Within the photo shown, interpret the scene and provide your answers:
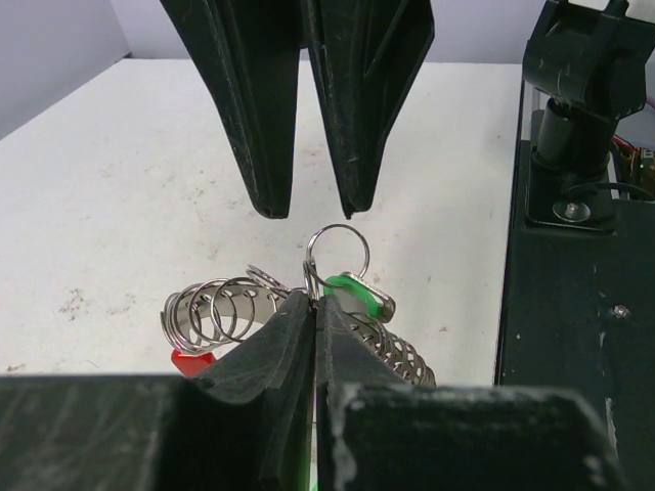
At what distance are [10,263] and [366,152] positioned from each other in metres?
0.454

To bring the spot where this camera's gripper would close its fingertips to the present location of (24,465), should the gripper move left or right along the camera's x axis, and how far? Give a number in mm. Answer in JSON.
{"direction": "left", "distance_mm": 16}

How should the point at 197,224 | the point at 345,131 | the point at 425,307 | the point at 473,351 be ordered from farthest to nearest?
the point at 197,224 > the point at 425,307 > the point at 473,351 > the point at 345,131

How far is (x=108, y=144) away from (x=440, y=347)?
51.1 centimetres

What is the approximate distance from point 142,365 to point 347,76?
0.291 m

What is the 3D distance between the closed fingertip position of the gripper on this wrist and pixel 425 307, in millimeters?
209

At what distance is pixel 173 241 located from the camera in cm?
43.2

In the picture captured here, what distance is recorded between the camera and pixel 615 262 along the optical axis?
34.7 centimetres

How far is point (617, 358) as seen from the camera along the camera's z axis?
290 millimetres

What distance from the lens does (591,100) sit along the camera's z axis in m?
0.341

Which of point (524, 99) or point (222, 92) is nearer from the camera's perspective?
point (222, 92)

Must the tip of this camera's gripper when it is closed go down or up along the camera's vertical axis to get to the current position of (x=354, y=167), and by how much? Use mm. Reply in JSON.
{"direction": "up", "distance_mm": 42}

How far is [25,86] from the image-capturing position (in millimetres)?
707

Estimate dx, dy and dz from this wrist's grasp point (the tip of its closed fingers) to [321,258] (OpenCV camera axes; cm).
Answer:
(-0.1, -0.7, 24.3)

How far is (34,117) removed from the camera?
73.0cm

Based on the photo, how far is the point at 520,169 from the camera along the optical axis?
0.445 m

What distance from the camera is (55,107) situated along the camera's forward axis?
0.706 m

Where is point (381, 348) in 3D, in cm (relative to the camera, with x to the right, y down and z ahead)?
(2.0, 3.8, 16.1)

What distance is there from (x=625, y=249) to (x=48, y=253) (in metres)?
0.531

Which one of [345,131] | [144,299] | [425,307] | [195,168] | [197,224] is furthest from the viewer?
[195,168]

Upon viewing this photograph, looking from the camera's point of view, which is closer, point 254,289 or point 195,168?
point 254,289

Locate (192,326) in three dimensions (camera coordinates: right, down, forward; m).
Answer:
(-0.047, 0.028, 0.154)

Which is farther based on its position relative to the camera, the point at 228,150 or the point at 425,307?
the point at 228,150

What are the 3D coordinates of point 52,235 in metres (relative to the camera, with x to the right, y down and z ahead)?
(-0.289, -0.010, 0.464)

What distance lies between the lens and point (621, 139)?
0.461m

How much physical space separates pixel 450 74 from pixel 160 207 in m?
0.431

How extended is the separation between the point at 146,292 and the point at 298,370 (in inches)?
13.02
